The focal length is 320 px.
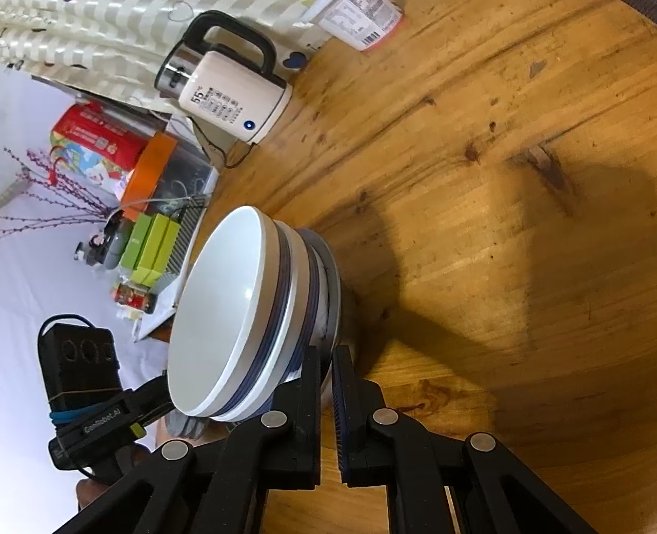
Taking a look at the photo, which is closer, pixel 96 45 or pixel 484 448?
pixel 484 448

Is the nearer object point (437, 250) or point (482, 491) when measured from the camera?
point (482, 491)

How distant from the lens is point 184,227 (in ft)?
2.402

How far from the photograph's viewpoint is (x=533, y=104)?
0.134m

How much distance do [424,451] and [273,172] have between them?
0.401m

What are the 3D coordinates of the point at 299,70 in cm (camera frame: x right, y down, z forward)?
(-5.6, -40.9, 56.2)

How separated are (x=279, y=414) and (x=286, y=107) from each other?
0.540m

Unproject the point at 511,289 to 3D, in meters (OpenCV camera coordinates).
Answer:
(0.079, 0.009, 0.120)

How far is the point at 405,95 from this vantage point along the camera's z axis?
0.233m

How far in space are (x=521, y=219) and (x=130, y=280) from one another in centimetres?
106.3

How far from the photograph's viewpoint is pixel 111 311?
1.103 metres

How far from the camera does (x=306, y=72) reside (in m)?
0.511

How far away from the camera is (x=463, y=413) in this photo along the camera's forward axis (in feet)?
0.379

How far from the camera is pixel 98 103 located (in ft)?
2.219

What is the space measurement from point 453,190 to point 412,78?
14.2 cm

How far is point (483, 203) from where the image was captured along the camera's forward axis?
146 mm

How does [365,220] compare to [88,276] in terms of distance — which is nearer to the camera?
[365,220]
